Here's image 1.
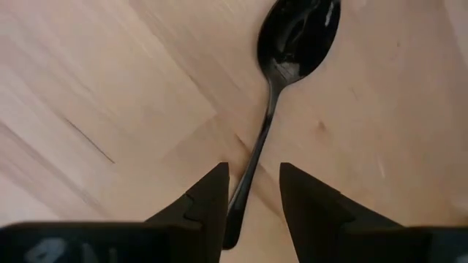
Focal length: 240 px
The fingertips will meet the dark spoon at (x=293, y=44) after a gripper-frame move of 0.02 meters right, 0.05 meters up and 0.04 meters forward.
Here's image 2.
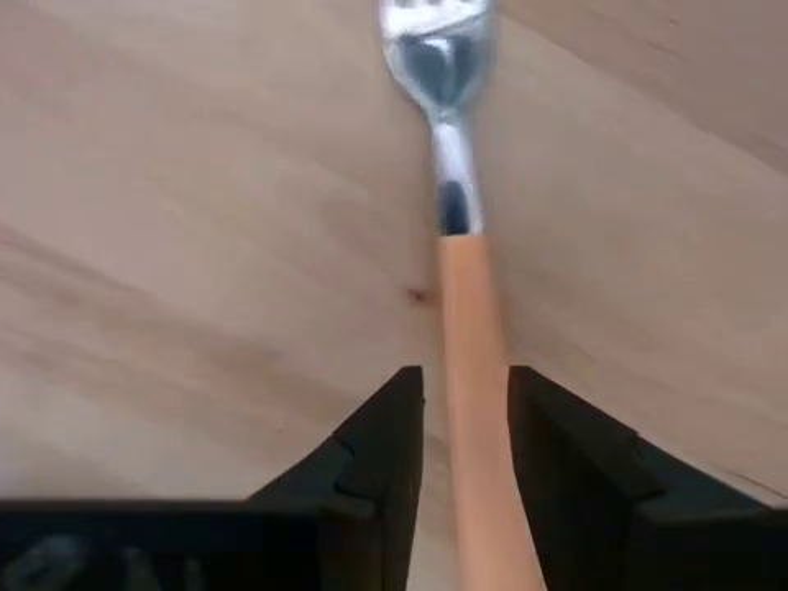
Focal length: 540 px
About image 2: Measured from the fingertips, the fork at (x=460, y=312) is 0.02 meters away.
